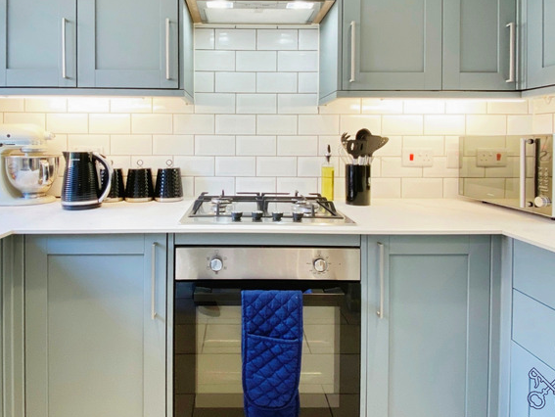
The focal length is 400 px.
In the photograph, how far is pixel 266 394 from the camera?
4.70ft

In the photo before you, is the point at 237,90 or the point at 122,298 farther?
the point at 237,90

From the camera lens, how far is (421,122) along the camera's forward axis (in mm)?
2067

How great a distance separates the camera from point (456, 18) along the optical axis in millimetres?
1703

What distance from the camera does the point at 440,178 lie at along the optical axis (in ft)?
6.99

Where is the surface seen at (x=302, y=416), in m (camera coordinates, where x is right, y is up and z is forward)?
(0.08, -0.73, 1.52)

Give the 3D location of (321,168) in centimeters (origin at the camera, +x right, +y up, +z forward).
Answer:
(22, 21, 206)

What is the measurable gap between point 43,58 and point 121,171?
61cm

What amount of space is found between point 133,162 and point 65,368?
97 cm

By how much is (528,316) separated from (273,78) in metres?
1.42

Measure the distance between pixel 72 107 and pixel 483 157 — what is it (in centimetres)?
196

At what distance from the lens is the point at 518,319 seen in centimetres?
147

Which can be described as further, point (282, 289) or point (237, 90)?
point (237, 90)

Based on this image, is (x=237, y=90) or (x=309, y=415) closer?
(x=309, y=415)

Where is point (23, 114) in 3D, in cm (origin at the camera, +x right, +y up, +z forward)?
(-127, 47, 187)

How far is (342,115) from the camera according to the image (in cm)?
204

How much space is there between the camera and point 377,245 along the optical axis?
57.6 inches

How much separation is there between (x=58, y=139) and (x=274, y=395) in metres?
1.53

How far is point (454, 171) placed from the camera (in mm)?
2140

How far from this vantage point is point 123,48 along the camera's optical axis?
5.20 feet

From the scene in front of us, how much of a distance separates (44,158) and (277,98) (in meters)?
1.15
